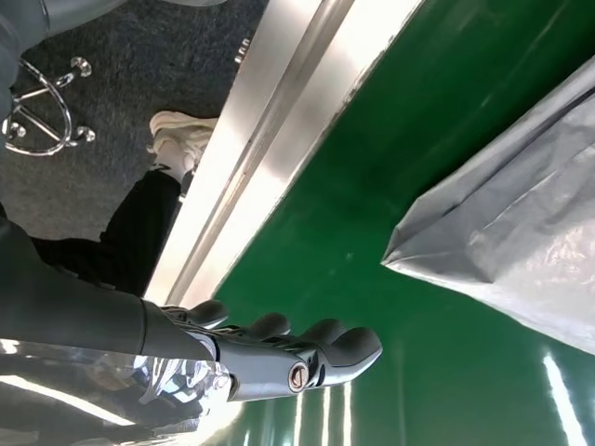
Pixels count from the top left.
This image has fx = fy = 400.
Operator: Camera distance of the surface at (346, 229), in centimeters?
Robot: 21.6 cm
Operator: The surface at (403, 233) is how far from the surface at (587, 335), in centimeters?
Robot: 8.8 cm
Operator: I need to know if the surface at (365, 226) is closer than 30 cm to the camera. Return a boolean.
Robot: True
